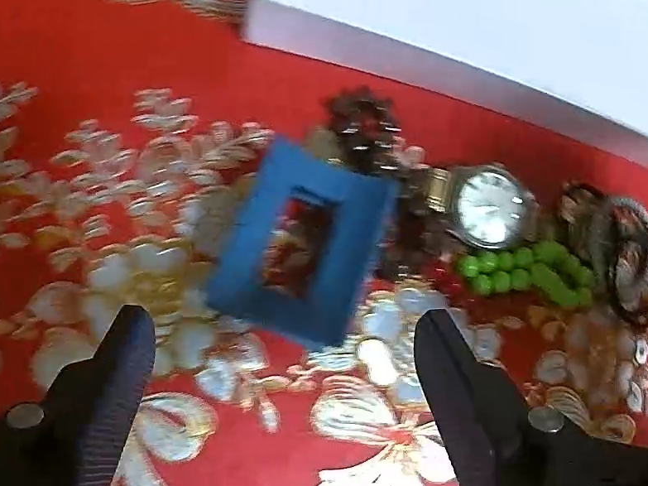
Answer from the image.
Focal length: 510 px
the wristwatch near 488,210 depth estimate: 20.1 centimeters
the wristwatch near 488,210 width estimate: 3.5 centimeters
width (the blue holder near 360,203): 4.7 centimeters
